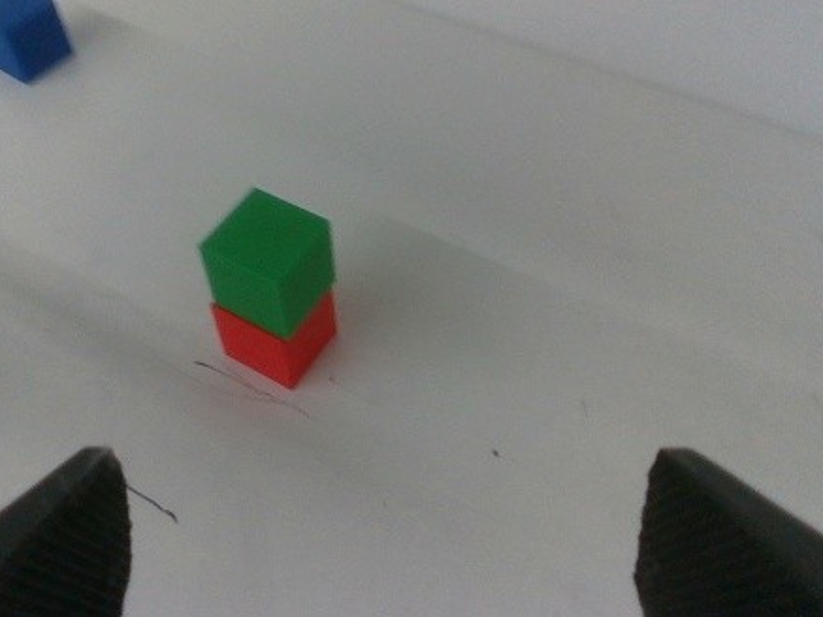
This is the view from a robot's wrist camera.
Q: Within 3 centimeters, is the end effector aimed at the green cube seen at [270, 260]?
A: Nope
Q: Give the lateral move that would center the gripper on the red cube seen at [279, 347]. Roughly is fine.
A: Left: 4 centimeters
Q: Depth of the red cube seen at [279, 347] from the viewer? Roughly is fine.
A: 45 centimeters
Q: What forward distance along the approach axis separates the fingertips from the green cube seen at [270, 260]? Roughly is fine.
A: 28 centimeters
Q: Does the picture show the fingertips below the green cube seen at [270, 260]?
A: Yep
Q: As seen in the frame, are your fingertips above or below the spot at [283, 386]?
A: Below
